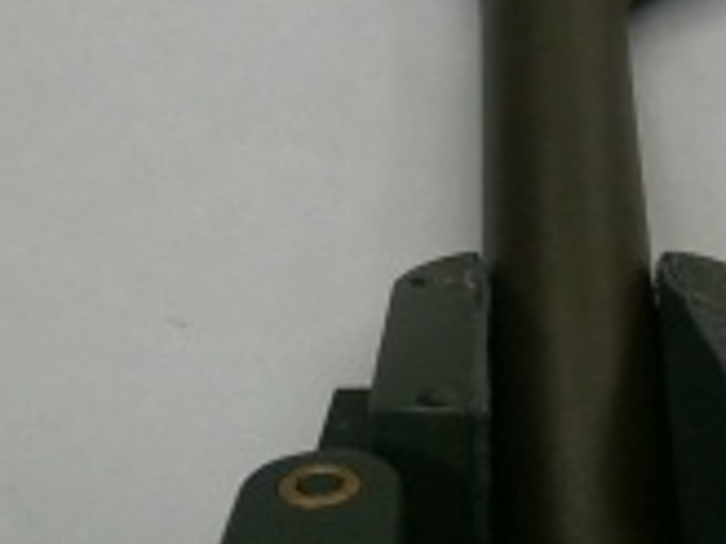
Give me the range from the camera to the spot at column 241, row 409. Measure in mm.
Close to 116mm.
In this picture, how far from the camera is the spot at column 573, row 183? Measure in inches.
It's roughly 3.8in from the lens.
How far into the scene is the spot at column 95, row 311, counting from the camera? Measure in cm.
12.8cm or so.
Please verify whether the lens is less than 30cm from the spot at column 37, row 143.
yes
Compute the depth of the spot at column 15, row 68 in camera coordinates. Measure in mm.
Its depth is about 154mm.
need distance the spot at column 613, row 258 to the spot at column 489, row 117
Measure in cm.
Close to 2.7cm.
